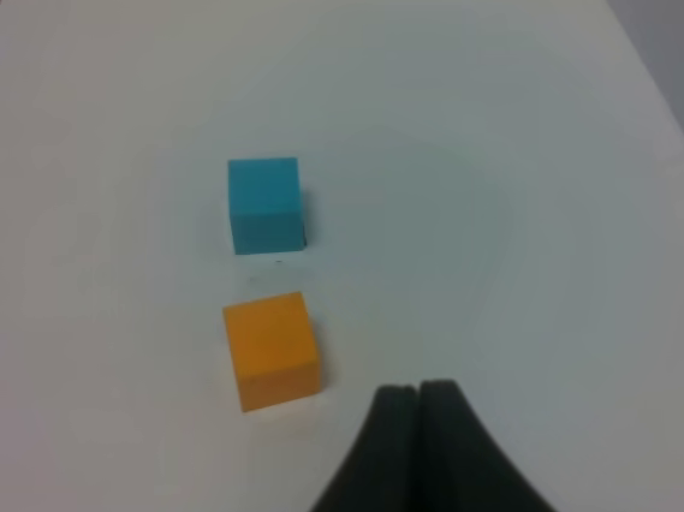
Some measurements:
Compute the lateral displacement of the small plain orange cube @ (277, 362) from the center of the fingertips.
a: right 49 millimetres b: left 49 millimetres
b: left 49 millimetres
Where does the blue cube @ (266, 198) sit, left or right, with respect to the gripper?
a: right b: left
b: left
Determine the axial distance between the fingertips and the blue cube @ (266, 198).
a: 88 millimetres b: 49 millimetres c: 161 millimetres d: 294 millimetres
d: 294 millimetres
